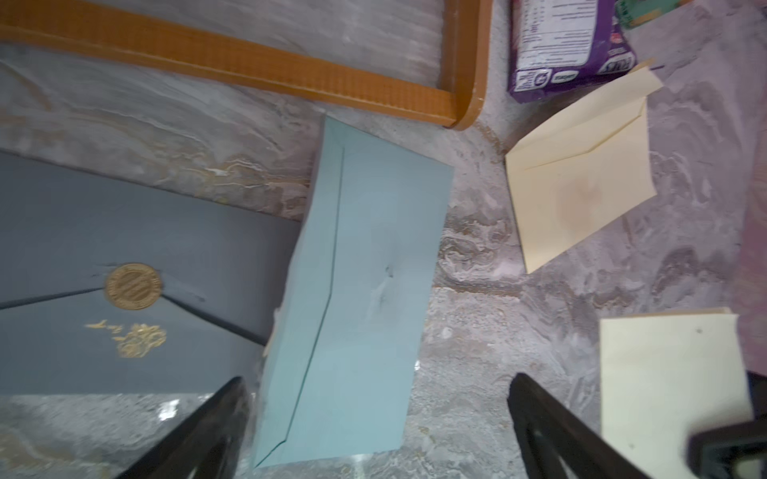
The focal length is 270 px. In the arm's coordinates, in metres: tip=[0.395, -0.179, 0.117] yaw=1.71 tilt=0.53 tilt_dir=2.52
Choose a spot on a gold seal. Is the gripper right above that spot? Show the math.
Gold seal: pixel (134, 283)
Where the gripper would land: (326, 298)
Gap right in the picture ~ -0.106 m
Gap up in the picture ~ 0.022 m
Picture right, in the arm's axes = (cos(yaw), sin(yaw)) = (cos(1.71), sin(1.71)) = (-0.139, 0.990)
Picture up, in the arm's axes = (-sin(yaw), cos(yaw)) = (-0.990, -0.139)
Move = gap right * picture right + gap up * picture up = -0.106 * (-0.139, 0.990) + 0.022 * (-0.990, -0.139) = (-0.007, -0.108) m
New position = tip + move = (0.395, -0.179) + (-0.007, -0.108) = (0.388, -0.287) m
Distance to move = sqrt((-0.007)**2 + (-0.108)**2) = 0.108 m
Lined up (within 0.02 m)? 0.108 >= 0.02, so no
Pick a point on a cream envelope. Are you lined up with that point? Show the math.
Cream envelope: pixel (579, 165)
Where the gripper would land: (326, 298)
Gap right in the picture ~ 0.261 m
Gap up in the picture ~ 0.100 m
Picture right, in the arm's axes = (cos(yaw), sin(yaw)) = (cos(1.71), sin(1.71)) = (-0.139, 0.990)
Picture up, in the arm's axes = (-sin(yaw), cos(yaw)) = (-0.990, -0.139)
Move = gap right * picture right + gap up * picture up = 0.261 * (-0.139, 0.990) + 0.100 * (-0.990, -0.139) = (-0.135, 0.244) m
New position = tip + move = (0.395, -0.179) + (-0.135, 0.244) = (0.260, 0.065) m
Distance to move = sqrt((-0.135)**2 + 0.244**2) = 0.279 m
Lined up (within 0.02 m)? 0.279 >= 0.02, so no
